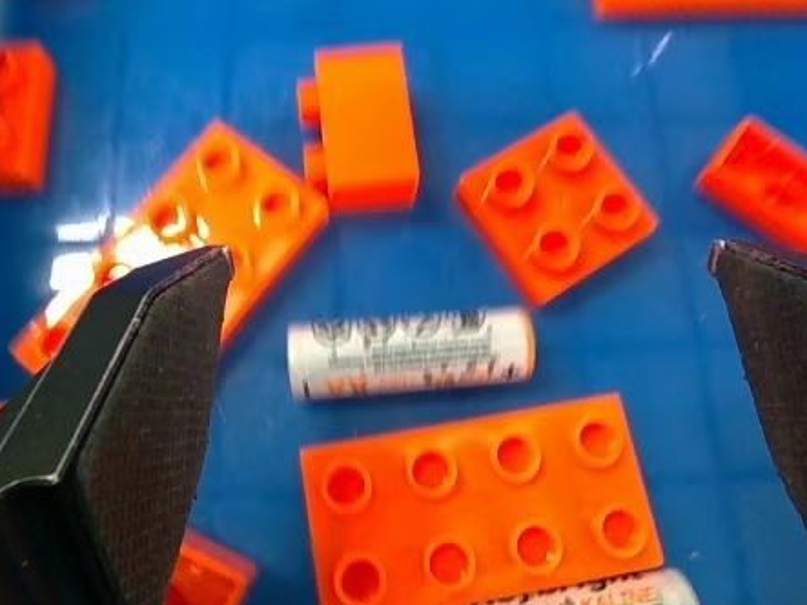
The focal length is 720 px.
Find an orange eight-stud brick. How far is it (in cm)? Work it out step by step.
Pixel: (476, 509)
Edge pixels: (310, 542), (643, 482)
Span in the image = √((643 − 310)² + (542 − 482)²) = 338 px
Physical span ≈ 6.0 cm
Depth = focal length × physical span / span in the image = 720 × 6.0 / 338 = 12.8 cm
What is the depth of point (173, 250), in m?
0.141
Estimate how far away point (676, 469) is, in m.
0.138
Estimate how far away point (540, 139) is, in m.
0.153
